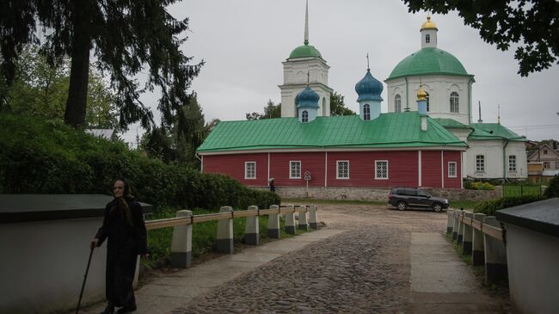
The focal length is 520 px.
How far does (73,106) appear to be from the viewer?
14.6 m

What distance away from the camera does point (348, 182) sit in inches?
1594

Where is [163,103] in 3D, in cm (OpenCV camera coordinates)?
(-380, -175, 1694)

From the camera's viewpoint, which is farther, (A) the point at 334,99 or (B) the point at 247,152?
(A) the point at 334,99

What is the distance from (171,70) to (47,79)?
29.8 meters

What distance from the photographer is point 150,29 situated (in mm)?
14188

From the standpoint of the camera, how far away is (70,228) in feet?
20.5

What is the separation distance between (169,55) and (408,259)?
370 inches

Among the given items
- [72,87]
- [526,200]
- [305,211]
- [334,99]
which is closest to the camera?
[526,200]

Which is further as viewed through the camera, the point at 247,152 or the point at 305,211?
the point at 247,152

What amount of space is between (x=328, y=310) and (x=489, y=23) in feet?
17.8

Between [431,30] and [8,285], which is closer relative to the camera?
[8,285]

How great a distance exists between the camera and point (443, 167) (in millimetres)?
38125

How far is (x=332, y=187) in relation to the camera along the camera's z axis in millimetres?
40719

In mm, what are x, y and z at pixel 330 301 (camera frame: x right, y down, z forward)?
(704, 1989, 7105)

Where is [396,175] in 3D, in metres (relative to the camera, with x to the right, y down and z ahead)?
(8.84, 1.44, 39.16)

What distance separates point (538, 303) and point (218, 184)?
11598mm

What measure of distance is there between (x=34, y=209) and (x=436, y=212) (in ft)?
95.5

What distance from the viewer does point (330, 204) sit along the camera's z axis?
120 feet

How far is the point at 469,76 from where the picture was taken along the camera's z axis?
5388 centimetres

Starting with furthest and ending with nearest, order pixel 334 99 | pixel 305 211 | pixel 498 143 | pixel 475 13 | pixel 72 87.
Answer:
pixel 334 99 → pixel 498 143 → pixel 305 211 → pixel 72 87 → pixel 475 13

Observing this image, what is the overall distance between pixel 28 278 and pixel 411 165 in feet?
116

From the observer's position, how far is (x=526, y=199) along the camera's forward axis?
1209cm
